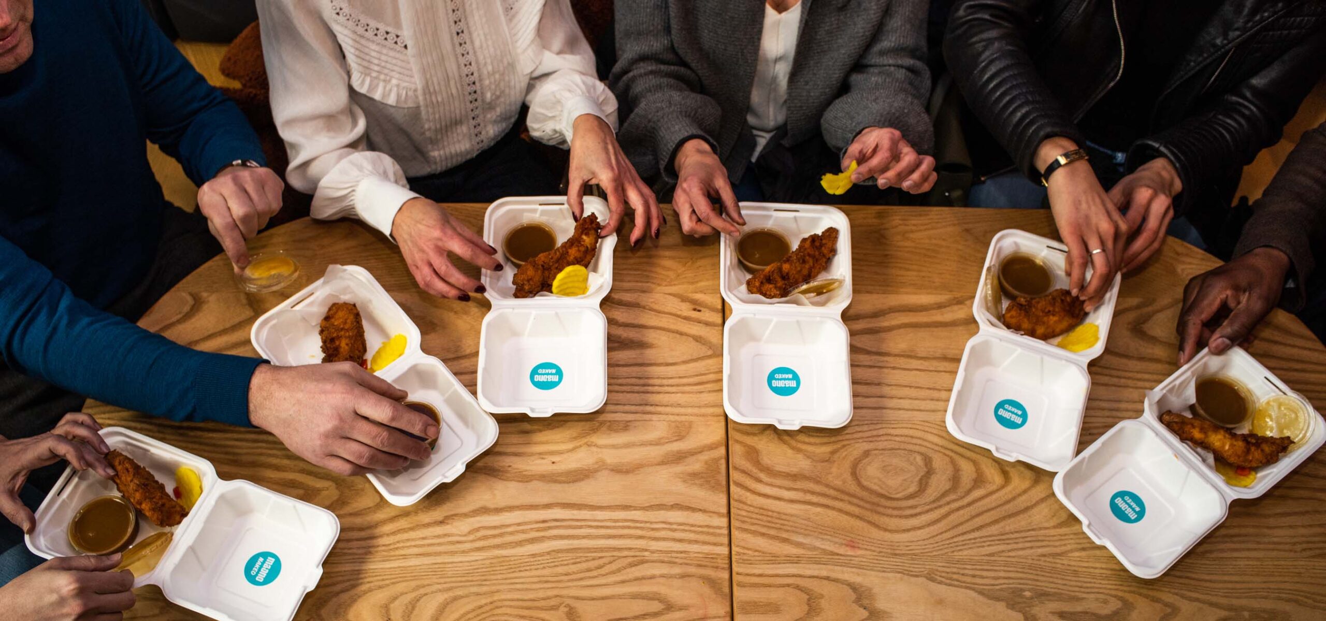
Wider than 40 cm? I mean the white takeout clamshell box @ (405, 372). Write 1 for yes and 0 for no. Answer: 0
The white takeout clamshell box @ (405, 372) — real length? Answer: It's about 26.0 cm long.
how long is the fried chicken tender @ (1227, 441) actually, not in the image Answer: Around 12.5 cm long.
What is the Euclidean distance between the fried chicken tender @ (1227, 441) and the white takeout clamshell box @ (405, 372)? Answer: They're about 85.2 cm apart.
depth from camera for the white takeout clamshell box @ (405, 372) Answer: 92.4 cm.
